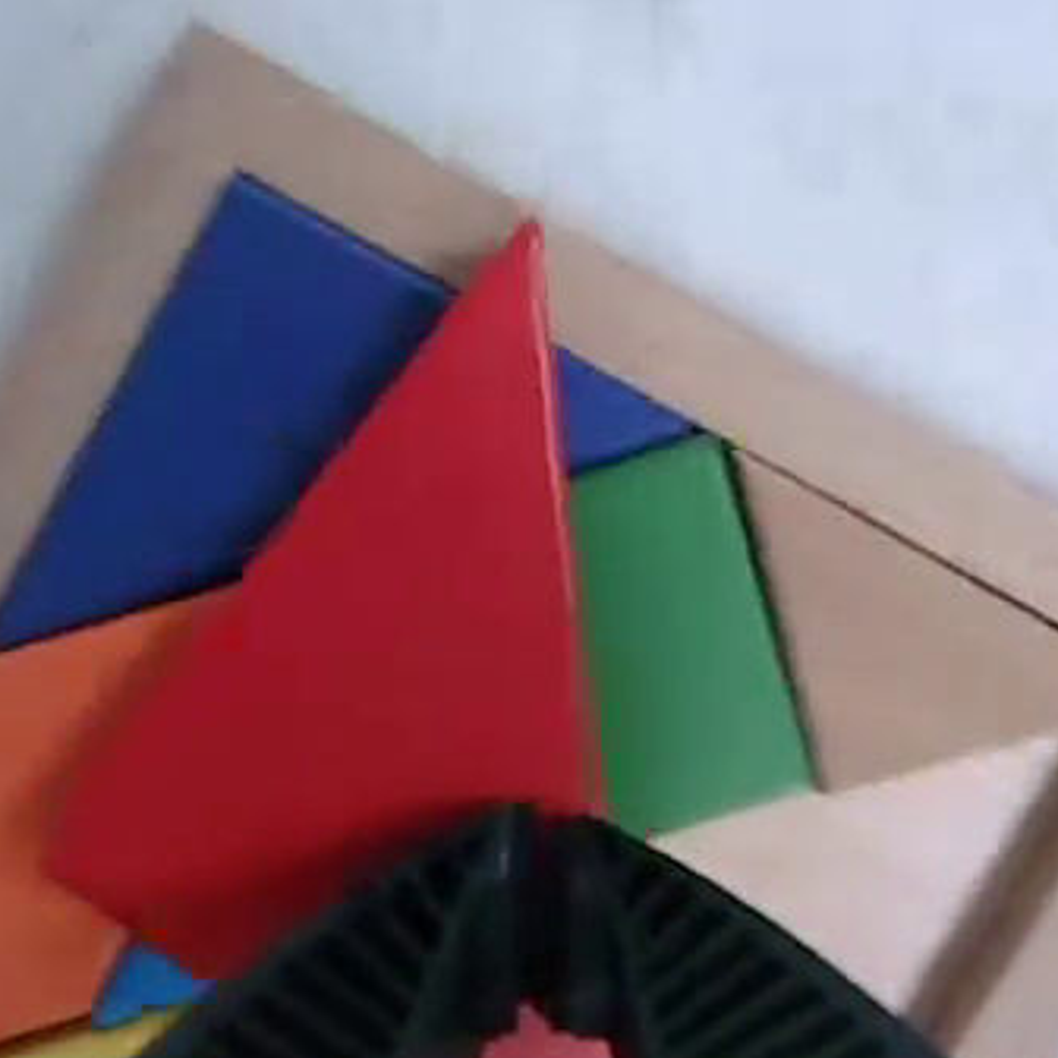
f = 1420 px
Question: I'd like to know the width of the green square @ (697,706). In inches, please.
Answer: about 0.7 inches

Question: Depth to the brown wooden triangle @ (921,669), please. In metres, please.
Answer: about 0.136 metres

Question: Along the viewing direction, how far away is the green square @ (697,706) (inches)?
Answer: about 5.3 inches

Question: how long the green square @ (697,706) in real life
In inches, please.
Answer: about 1.4 inches

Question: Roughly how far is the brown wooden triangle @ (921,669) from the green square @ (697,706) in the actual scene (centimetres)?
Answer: about 2.2 centimetres

